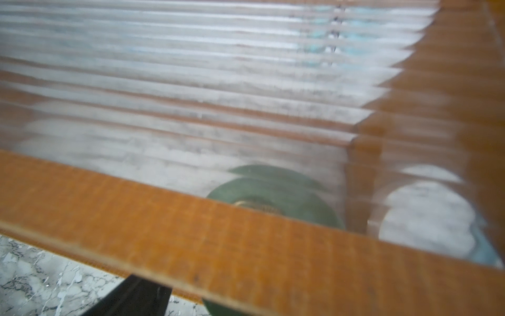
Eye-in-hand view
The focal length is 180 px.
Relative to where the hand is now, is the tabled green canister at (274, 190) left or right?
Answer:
Right.
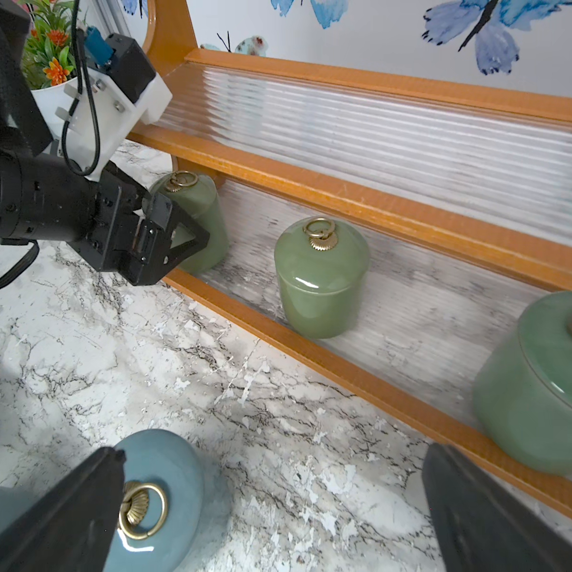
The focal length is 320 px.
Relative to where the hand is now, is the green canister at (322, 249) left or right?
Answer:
Right.
